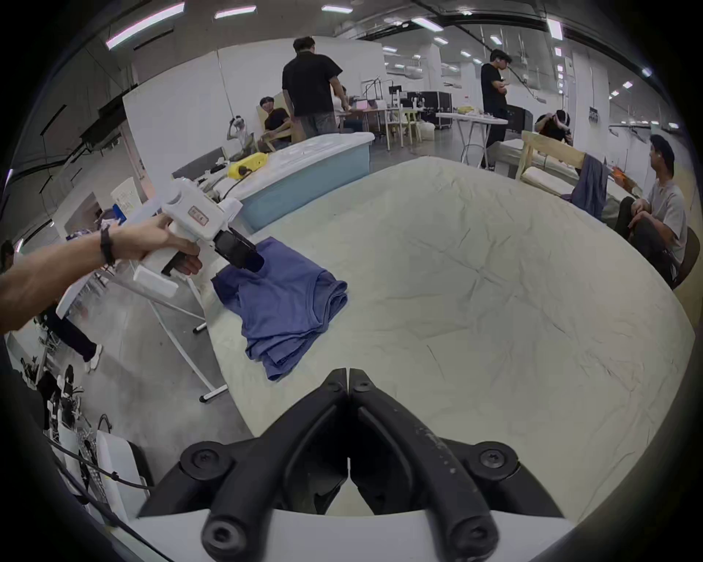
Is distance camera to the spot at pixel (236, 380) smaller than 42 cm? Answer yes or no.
yes
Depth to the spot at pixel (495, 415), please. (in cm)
about 19.0 cm
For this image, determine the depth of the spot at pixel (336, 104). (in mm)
about 2513 mm
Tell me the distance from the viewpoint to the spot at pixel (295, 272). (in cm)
about 37.5 cm
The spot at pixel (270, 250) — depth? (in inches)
about 16.3 in
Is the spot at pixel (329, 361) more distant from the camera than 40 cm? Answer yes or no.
no
